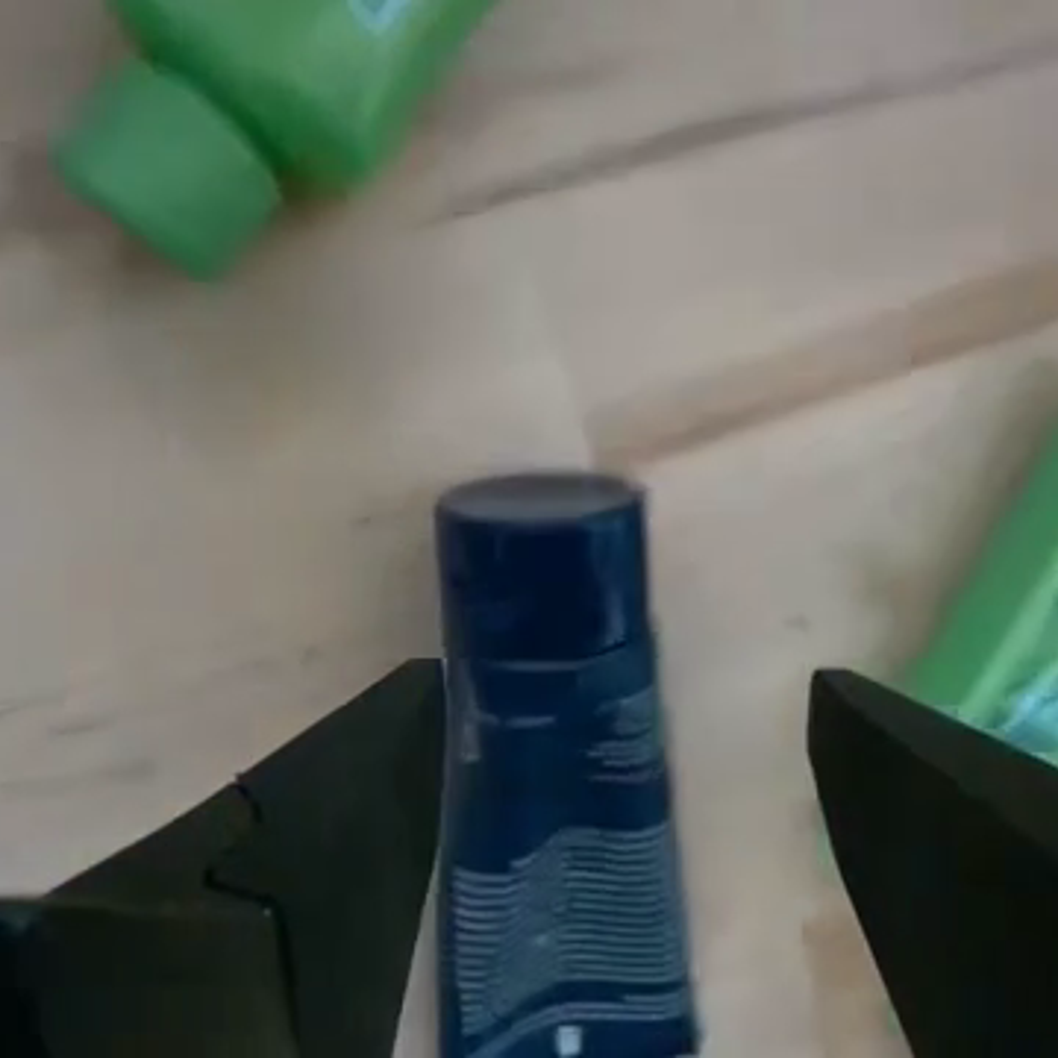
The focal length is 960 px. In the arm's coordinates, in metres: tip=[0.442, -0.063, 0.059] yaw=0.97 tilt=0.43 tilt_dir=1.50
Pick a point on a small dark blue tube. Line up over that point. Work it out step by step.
Small dark blue tube: pixel (565, 959)
Going straight down, the gripper lands at: (574, 666)
Offset right in the picture ≈ 0.005 m
Offset up in the picture ≈ -0.052 m
Picture right, in the arm's axes = (cos(yaw), sin(yaw)) = (cos(0.97), sin(0.97)) = (0.565, 0.825)
Picture up, in the arm's axes = (-sin(yaw), cos(yaw)) = (-0.825, 0.565)
Move = offset right * picture right + offset up * picture up = 0.005 * (0.565, 0.825) + (-0.052) * (-0.825, 0.565) = (0.046, -0.025) m
Goal = tip + move = (0.442, -0.063) + (0.046, -0.025) = (0.488, -0.088) m
Length of the move = sqrt(0.046^2 + (-0.025)^2) = 0.052 m
Lined up before the move (within 0.02 m)? 0.052 >= 0.02, so no
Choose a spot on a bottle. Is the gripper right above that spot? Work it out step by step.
Bottle: pixel (263, 98)
Going straight down, the gripper lands at: (574, 666)
Offset right in the picture ≈ -0.036 m
Offset up in the picture ≈ 0.067 m
Picture right, in the arm's axes = (cos(yaw), sin(yaw)) = (cos(0.97), sin(0.97)) = (0.565, 0.825)
Picture up, in the arm's axes = (-sin(yaw), cos(yaw)) = (-0.825, 0.565)
Move = offset right * picture right + offset up * picture up = -0.036 * (0.565, 0.825) + 0.067 * (-0.825, 0.565) = (-0.076, 0.008) m
Goal = tip + move = (0.442, -0.063) + (-0.076, 0.008) = (0.366, -0.055) m
Length of the move = sqrt((-0.076)^2 + 0.008^2) = 0.076 m
Lined up (within 0.02 m)? 0.076 >= 0.02, so no
